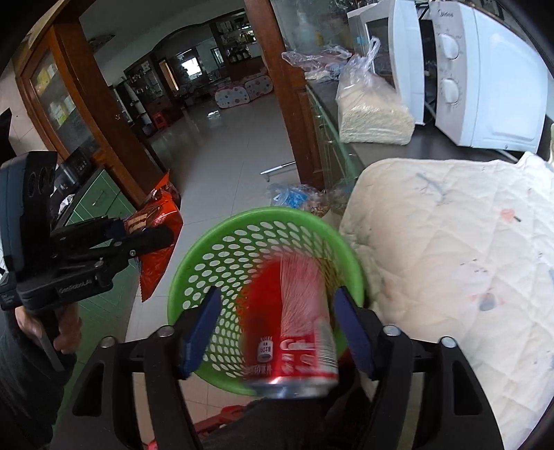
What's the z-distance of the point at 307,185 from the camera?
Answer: 1284 millimeters.
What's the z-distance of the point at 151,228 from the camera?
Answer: 147 millimeters.
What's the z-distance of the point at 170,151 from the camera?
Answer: 2760 millimeters.
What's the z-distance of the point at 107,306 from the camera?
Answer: 980 millimeters.
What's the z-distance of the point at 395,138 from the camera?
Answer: 262 millimeters.
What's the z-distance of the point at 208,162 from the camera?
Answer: 2069 millimeters.
